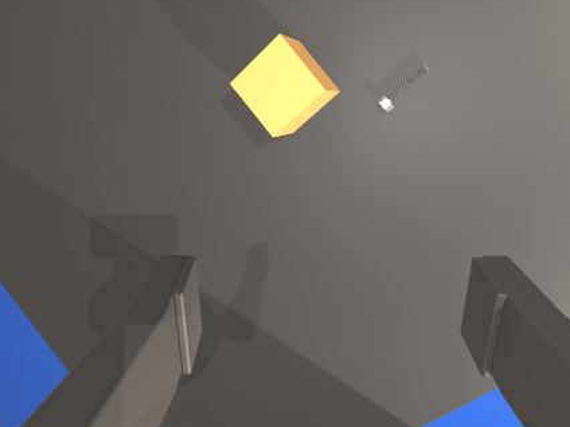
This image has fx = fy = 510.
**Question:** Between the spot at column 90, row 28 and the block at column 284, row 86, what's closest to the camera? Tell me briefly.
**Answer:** The block at column 284, row 86 is closer.

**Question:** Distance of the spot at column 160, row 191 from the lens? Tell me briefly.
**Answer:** It's about 0.428 m away.

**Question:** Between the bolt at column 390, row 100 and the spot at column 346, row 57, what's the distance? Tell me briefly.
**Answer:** 0.045 m or so.

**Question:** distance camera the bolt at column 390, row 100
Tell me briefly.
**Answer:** The camera is 0.350 m from the bolt at column 390, row 100.

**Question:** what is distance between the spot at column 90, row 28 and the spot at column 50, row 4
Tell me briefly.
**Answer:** Around 0.044 m.

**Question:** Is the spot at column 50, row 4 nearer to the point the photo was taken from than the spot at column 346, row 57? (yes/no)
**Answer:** No

